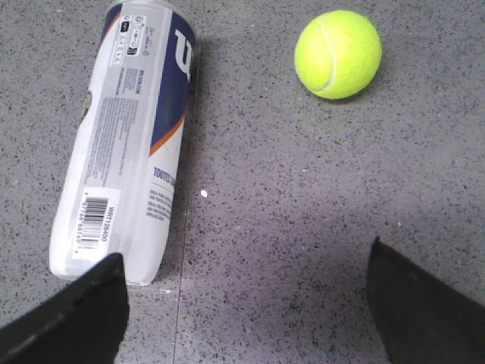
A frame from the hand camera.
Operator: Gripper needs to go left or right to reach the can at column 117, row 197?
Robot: left
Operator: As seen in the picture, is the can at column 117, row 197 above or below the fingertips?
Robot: above
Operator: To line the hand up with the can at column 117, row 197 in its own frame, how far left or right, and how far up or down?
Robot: left by 81 millimetres, down by 26 millimetres
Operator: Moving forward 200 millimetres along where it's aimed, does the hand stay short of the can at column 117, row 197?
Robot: no
